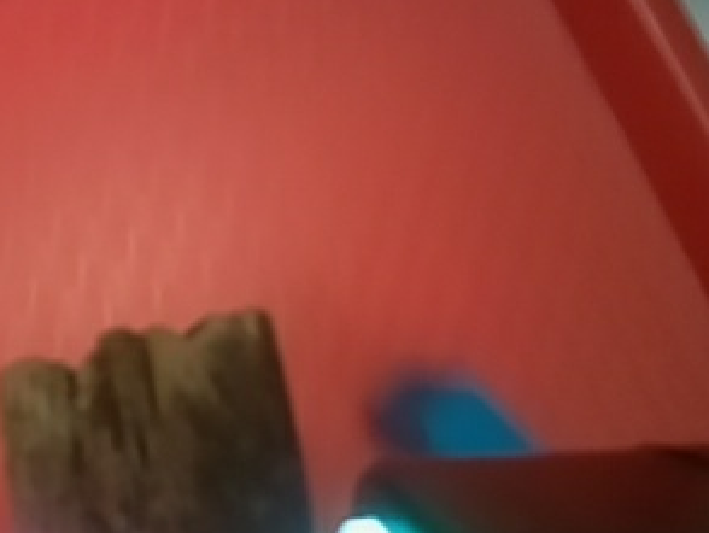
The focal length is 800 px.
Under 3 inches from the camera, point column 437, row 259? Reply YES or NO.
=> NO
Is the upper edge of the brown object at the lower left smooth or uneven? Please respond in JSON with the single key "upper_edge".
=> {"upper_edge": "uneven"}
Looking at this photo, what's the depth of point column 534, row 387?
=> That's 7.4 inches.
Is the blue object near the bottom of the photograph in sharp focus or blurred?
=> Blurred
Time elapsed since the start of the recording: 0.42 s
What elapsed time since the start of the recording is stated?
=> 0.42 s
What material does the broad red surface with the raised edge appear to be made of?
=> Plastic
